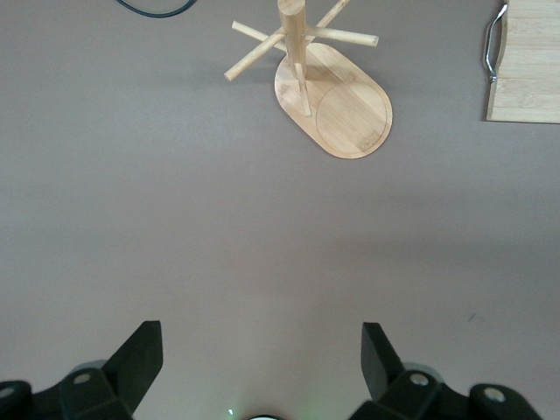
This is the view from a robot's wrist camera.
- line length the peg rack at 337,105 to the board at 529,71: 30.8 centimeters
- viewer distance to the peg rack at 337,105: 57.3 centimeters
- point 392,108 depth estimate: 57.6 centimeters
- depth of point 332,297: 64.5 centimeters
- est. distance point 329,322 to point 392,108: 40.9 centimeters
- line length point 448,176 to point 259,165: 33.3 centimeters
